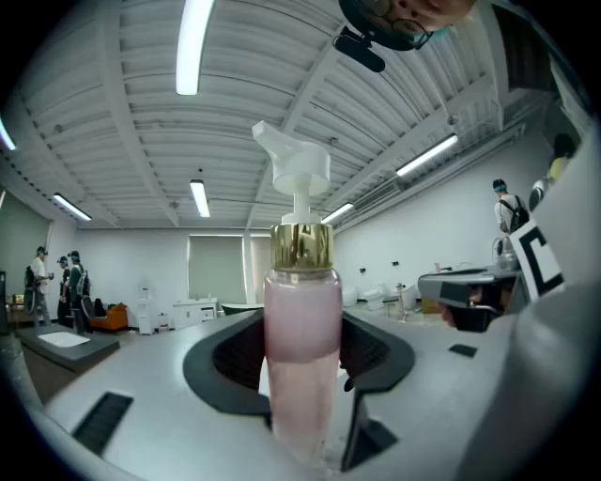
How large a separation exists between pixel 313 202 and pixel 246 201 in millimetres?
1697

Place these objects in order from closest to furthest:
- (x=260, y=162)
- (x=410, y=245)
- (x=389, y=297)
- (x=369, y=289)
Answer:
(x=260, y=162) → (x=389, y=297) → (x=410, y=245) → (x=369, y=289)

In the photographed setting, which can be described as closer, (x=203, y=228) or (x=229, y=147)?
(x=229, y=147)

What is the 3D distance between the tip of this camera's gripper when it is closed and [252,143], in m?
2.25

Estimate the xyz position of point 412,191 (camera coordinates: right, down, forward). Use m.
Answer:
(2.603, -1.154, 2.738)

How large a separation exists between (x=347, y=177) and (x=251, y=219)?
256.9 centimetres

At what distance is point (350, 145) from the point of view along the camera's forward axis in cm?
197.0

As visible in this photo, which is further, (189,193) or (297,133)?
(189,193)

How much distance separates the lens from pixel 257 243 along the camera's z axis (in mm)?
4506

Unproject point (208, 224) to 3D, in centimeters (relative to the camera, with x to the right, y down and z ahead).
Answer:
(-263.3, -43.3, 357.9)

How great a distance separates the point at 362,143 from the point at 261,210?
9.336 ft

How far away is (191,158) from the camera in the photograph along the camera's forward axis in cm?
164.5

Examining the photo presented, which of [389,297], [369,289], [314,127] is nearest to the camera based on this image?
[314,127]

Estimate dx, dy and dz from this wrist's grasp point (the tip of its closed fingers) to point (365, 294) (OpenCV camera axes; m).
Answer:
(1.715, 1.403, 3.383)

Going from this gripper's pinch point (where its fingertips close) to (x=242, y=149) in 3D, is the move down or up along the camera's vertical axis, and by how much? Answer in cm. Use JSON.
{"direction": "up", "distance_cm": 137.4}

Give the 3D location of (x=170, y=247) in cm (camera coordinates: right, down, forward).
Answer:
(-364.2, 20.1, 312.8)

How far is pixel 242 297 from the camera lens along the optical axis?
12.594 ft

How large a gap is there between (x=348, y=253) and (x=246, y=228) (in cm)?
363.2

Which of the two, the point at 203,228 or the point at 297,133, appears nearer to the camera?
the point at 297,133

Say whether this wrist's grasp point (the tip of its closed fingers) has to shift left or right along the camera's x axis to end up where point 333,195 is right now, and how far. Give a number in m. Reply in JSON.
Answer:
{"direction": "right", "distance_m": 0.778}

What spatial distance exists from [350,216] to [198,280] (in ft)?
16.49

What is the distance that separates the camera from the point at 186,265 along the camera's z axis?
325.8 centimetres

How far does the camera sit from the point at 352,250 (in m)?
4.91

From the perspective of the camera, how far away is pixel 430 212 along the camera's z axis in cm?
267.7

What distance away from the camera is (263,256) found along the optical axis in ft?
14.75

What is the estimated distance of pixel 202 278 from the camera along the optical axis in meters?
3.42

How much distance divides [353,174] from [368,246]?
250.6cm
